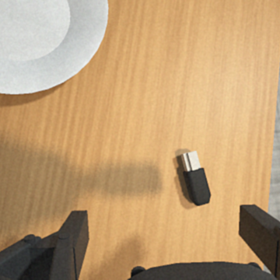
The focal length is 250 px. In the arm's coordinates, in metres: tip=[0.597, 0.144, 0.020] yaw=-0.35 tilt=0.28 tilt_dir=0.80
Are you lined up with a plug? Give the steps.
Plug: at (195, 179)
Going straight down, the gripper lands at: (142, 203)
Error right in the picture: about 0.042 m
Error up in the picture: about 0.020 m
Picture right, in the arm's axes = (cos(yaw), sin(yaw)) = (cos(-0.35), sin(-0.35)) = (0.939, -0.343)
Picture up, in the arm's axes = (-sin(yaw), cos(yaw)) = (0.343, 0.939)
Move = error right * picture right + error up * picture up = 0.042 * (0.939, -0.343) + 0.020 * (0.343, 0.939) = (0.046, 0.004) m
New position = tip + move = (0.597, 0.144) + (0.046, 0.004) = (0.643, 0.148) m
Length of the move = sqrt(0.046^2 + 0.004^2) = 0.046 m
Lined up (within 0.02 m)? 0.046 >= 0.02, so no
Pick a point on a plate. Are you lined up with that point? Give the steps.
Plate: at (12, 40)
Going straight down, the gripper lands at: (142, 203)
Error right in the picture: about -0.105 m
Error up in the picture: about 0.138 m
Picture right, in the arm's axes = (cos(yaw), sin(yaw)) = (cos(-0.35), sin(-0.35)) = (0.939, -0.343)
Picture up, in the arm's axes = (-sin(yaw), cos(yaw)) = (0.343, 0.939)
Move = error right * picture right + error up * picture up = -0.105 * (0.939, -0.343) + 0.138 * (0.343, 0.939) = (-0.051, 0.166) m
New position = tip + move = (0.597, 0.144) + (-0.051, 0.166) = (0.546, 0.310) m
Length of the move = sqrt((-0.051)^2 + 0.166^2) = 0.174 m
Lined up (within 0.02 m)? 0.174 >= 0.02, so no
